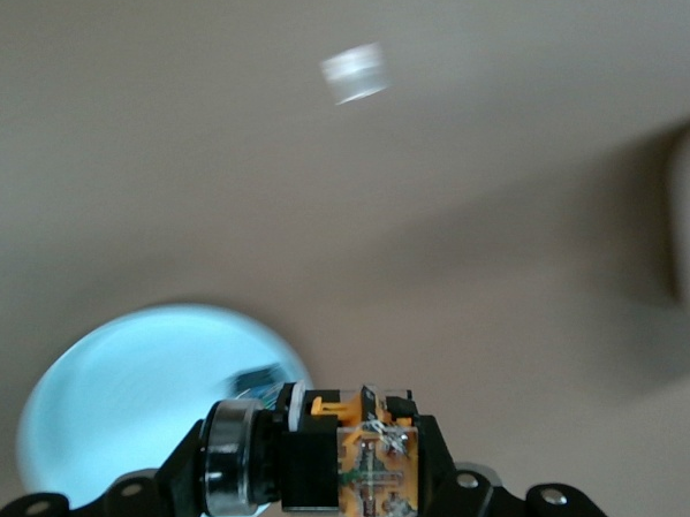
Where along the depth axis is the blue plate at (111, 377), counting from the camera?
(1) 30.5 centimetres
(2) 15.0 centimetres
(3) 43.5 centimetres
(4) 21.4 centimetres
1
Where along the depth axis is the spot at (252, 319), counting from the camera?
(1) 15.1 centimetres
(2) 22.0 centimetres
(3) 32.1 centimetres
3
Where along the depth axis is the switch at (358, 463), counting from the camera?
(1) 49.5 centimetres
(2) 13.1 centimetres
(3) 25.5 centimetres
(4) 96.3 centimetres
2
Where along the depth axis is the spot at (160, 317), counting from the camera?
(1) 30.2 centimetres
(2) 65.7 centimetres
1
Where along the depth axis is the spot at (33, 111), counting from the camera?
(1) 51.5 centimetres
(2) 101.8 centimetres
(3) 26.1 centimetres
3
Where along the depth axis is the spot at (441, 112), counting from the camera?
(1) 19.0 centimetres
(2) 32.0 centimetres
2
